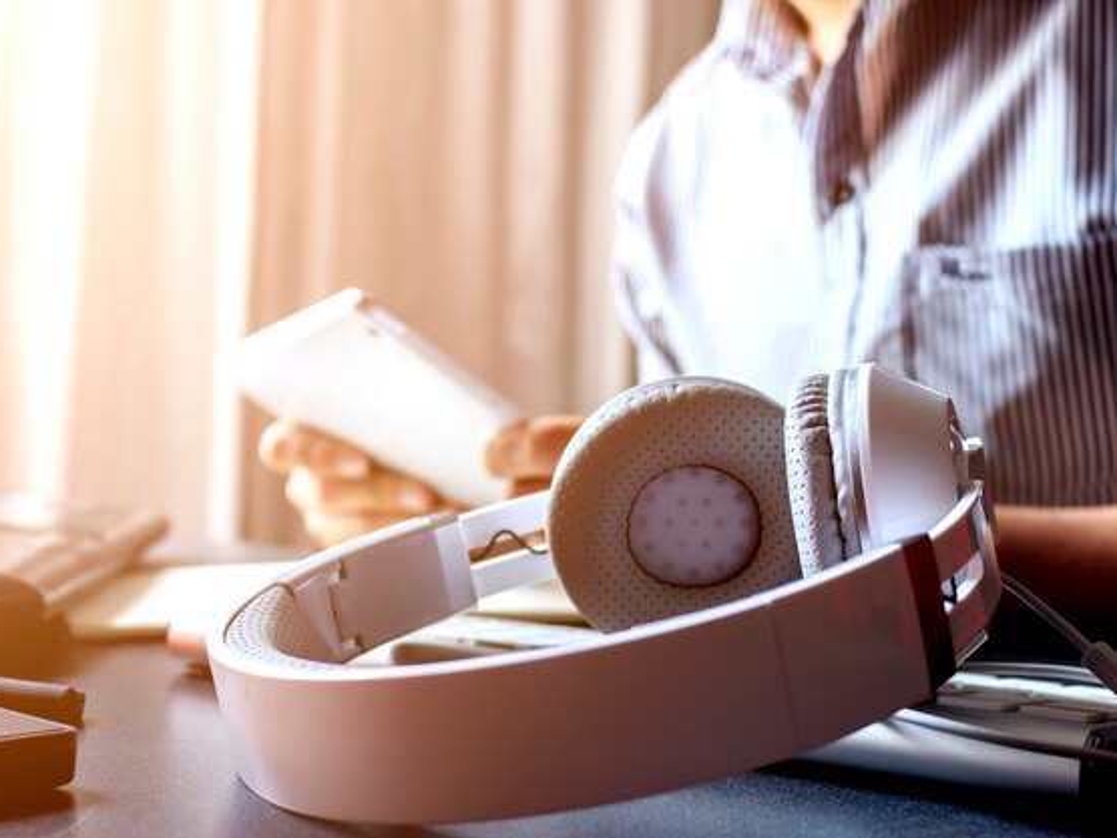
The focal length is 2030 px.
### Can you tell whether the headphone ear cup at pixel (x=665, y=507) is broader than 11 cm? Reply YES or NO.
NO.

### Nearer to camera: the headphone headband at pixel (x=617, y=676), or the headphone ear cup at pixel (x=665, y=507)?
The headphone headband.

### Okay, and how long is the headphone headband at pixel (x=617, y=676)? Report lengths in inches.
6.6 in.

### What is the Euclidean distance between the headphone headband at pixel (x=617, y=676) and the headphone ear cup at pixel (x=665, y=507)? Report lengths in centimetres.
11.6 cm.

